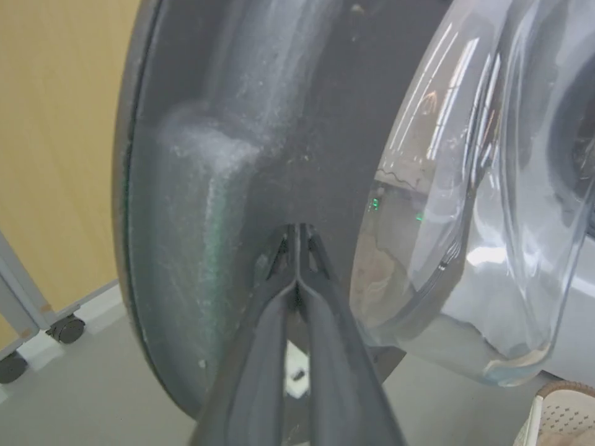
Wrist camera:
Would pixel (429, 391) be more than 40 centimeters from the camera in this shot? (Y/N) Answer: Y
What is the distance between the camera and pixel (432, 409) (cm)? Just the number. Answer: 54.6
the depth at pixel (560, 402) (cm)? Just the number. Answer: 41.5
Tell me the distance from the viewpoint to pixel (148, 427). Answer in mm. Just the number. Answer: 519
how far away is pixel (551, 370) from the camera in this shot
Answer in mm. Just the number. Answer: 554
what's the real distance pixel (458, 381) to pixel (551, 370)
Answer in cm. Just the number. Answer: 17.6
